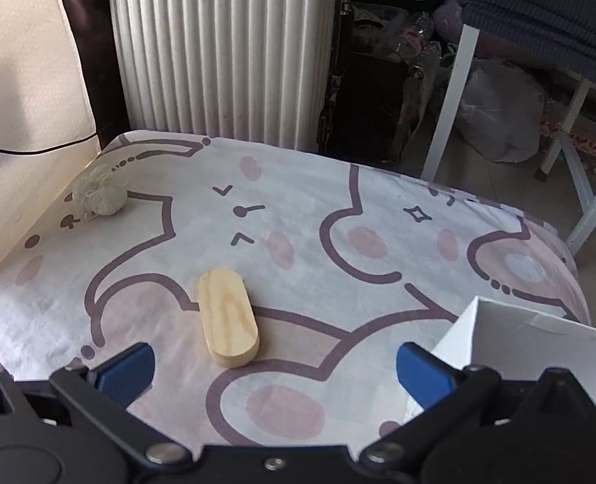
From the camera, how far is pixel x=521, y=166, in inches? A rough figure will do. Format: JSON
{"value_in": 34}

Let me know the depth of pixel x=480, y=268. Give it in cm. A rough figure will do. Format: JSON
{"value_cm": 37}

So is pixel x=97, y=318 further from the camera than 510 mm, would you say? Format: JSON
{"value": false}

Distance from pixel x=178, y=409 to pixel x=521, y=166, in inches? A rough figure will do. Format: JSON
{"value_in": 38}

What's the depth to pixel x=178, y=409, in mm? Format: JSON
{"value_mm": 262}

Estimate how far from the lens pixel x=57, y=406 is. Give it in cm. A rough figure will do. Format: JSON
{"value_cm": 7}

